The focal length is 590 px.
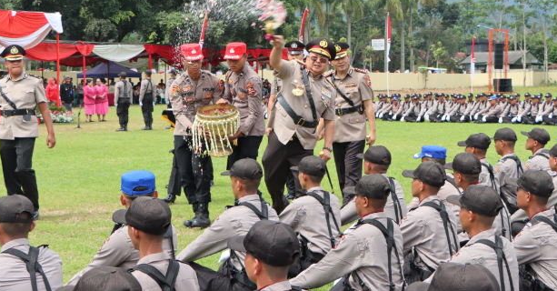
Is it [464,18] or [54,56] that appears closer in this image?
[54,56]

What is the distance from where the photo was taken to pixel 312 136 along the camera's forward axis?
6.46 metres

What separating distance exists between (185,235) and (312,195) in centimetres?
216

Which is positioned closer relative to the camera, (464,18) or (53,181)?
(53,181)

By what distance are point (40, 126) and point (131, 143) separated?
6558 mm

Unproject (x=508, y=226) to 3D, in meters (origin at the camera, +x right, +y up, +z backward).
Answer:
(1.93, -0.68, -4.90)

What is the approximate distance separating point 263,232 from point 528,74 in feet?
160

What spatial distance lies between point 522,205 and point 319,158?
65.0 inches

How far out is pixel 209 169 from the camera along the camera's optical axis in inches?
281

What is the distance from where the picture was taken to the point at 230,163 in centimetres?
768

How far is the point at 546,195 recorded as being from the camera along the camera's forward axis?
4257 mm

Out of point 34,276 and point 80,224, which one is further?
point 80,224

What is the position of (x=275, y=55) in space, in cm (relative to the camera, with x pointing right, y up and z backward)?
(-3, 90, -587)

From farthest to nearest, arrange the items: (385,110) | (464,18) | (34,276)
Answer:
1. (464,18)
2. (385,110)
3. (34,276)

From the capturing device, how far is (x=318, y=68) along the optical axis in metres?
6.46

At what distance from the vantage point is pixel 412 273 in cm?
452

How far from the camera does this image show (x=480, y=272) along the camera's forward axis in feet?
7.36

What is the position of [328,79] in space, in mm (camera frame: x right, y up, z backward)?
(615, 811, -7219)

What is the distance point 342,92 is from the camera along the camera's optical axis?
7569 millimetres

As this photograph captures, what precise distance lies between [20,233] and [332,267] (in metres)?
1.90

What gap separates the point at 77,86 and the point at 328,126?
103 feet

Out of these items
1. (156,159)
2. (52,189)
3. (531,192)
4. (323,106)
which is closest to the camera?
(531,192)

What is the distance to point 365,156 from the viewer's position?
18.7 ft
